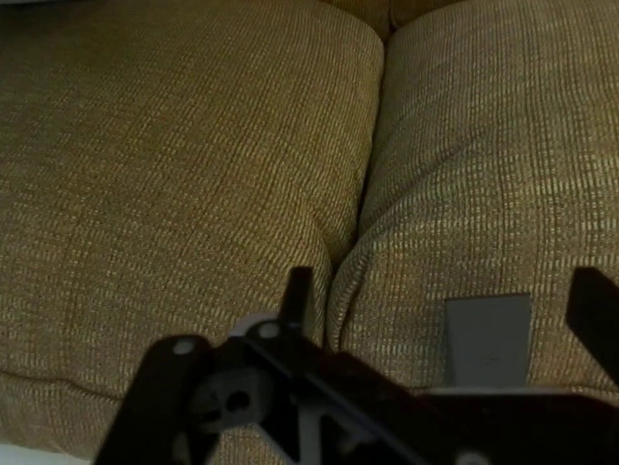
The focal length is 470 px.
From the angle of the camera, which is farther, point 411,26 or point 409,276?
point 411,26

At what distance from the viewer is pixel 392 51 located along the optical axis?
49.8 centimetres

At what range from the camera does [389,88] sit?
17.80 inches

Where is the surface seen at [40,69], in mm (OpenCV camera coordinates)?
(-211, -129, 395)

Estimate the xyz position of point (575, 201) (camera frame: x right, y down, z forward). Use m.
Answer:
(0.168, -0.019, 0.286)

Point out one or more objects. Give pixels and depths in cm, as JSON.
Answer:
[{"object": "remote", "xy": [490, 340], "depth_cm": 26.8}, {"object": "couch", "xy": [178, 194], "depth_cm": 32.5}]

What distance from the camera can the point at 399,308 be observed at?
0.980 ft

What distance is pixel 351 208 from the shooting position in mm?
371

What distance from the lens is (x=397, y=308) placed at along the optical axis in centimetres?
29.9

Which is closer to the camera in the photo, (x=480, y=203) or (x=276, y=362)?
(x=276, y=362)

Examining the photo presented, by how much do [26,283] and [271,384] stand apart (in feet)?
0.869

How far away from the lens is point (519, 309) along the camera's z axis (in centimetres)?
26.8

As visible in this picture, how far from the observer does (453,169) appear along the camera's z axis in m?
0.325

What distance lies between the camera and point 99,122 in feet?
1.168

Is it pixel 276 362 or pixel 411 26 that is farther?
pixel 411 26

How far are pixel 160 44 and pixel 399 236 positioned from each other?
0.262 metres

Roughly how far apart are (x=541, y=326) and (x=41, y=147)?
35.4 centimetres

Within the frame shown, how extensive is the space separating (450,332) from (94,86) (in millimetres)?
317
